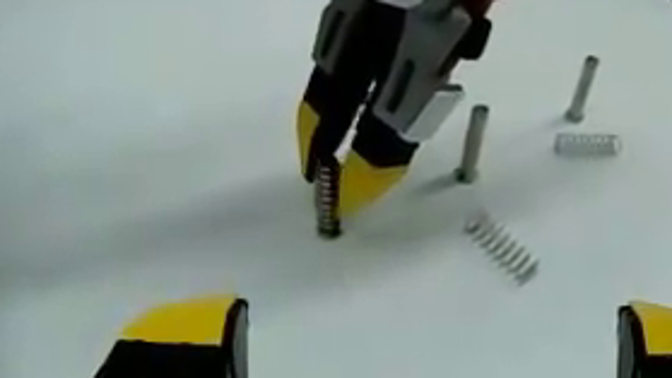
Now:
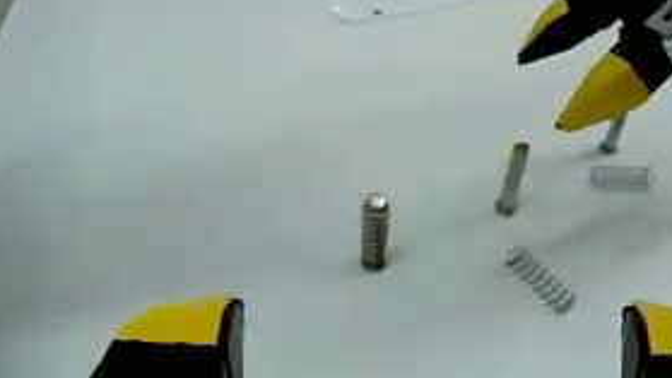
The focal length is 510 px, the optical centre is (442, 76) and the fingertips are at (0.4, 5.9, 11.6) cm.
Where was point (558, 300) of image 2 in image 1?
[519, 268]
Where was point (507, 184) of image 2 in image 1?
[466, 149]
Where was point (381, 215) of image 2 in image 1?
[335, 178]
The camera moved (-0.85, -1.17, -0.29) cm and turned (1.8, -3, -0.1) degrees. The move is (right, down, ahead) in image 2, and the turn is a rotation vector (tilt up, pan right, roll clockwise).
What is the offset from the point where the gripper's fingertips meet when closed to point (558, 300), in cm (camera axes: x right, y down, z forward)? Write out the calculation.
Match in image 1: (519, 268)
Lens distortion: too large to triangulate
Estimated depth ≈ 28.4 cm
Right of the camera ≈ 7.0 cm
Down from the camera ≈ 13.7 cm
From the fingertips = (right, down, depth) − fingertips = (7.0, 13.7, 28.4) − (0.4, 5.9, 11.6) = (6.6, 7.8, 16.8) cm
Between the fingers? no
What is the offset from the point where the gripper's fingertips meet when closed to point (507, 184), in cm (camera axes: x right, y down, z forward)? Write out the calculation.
Match in image 1: (466, 149)
Lens distortion: too large to triangulate
Estimated depth ≈ 33.7 cm
Right of the camera ≈ 4.3 cm
Down from the camera ≈ 7.3 cm
From the fingertips = (right, down, depth) − fingertips = (4.3, 7.3, 33.7) − (0.4, 5.9, 11.6) = (3.9, 1.4, 22.1) cm
Between the fingers? no
